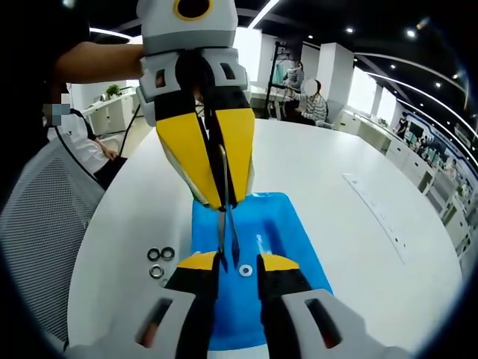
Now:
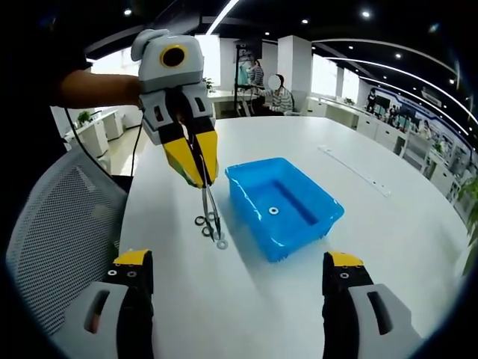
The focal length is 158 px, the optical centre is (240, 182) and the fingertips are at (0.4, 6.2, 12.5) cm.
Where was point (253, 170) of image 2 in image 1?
[249, 204]
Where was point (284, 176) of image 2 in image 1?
[281, 218]
